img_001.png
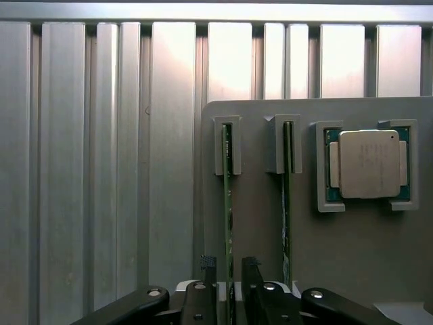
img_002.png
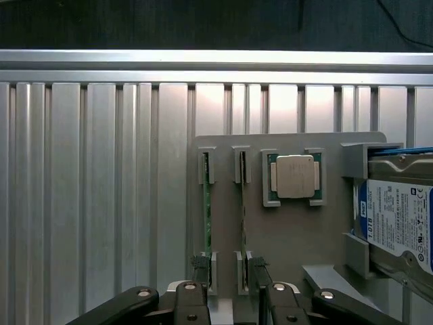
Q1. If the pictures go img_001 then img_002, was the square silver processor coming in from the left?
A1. no

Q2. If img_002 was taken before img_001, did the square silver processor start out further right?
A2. no

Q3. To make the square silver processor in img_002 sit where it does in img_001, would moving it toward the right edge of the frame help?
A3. yes

